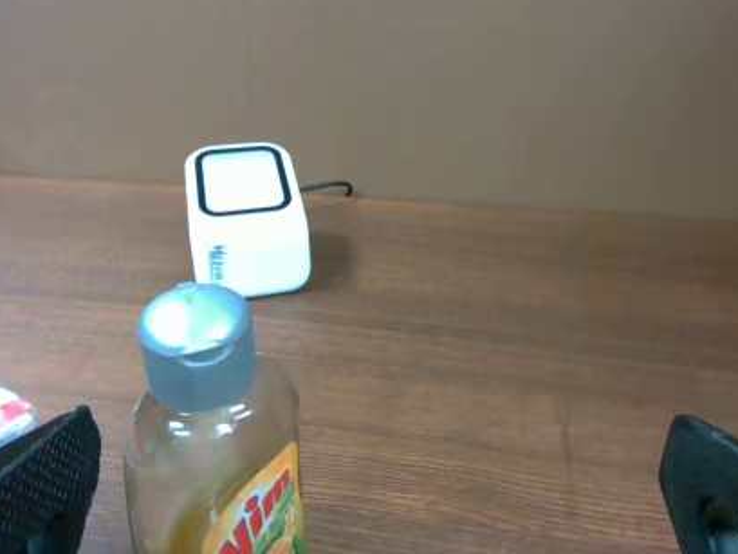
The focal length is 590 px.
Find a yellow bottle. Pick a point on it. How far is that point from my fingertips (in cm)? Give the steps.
Where the fingertips would meet: at (379, 443), depth ≈ 9.5 cm
Yellow bottle: at (212, 453), depth ≈ 16.2 cm
Ahead = object depth - fingertip depth = 16.2 - 9.5 = 6.7 cm
Right of the fingertips ≈ -4.7 cm
Down from the fingertips ≈ 2.8 cm
Total distance = √(ahead² + right² + down²) = √(6.7² + (-4.7)² + 2.8²) = 8.6 cm
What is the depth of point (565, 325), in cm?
43.3
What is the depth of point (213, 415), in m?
0.162
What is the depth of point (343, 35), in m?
0.562
